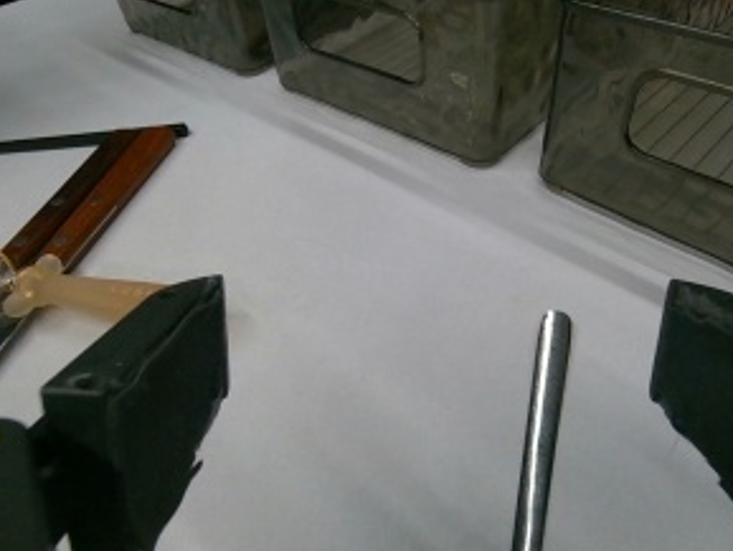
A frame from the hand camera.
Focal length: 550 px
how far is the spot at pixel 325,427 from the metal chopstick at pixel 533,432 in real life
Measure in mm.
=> 61 millimeters
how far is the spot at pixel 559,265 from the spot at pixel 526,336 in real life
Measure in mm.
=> 36 millimeters
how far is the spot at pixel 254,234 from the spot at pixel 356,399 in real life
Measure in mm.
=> 94 millimeters
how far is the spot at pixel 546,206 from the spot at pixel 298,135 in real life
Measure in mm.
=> 132 millimeters
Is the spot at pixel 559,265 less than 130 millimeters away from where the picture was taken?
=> no
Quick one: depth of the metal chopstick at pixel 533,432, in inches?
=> 6.2 inches
